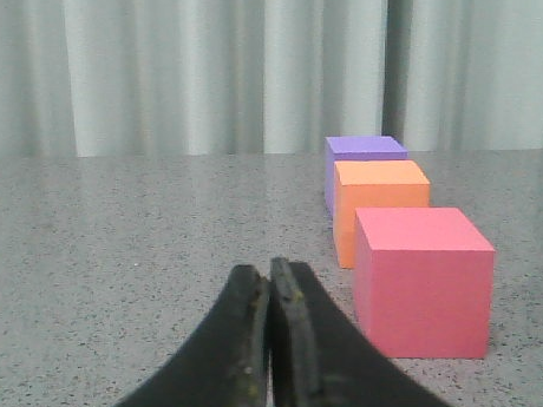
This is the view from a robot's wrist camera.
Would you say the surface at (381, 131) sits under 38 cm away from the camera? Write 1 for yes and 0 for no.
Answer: 0
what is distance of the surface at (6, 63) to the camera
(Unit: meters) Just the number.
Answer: 0.672
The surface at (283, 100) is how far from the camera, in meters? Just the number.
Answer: 0.691
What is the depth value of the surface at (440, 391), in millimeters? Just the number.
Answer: 278
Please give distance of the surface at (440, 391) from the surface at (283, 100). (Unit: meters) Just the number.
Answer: 0.468
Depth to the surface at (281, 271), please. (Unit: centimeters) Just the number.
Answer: 11.8
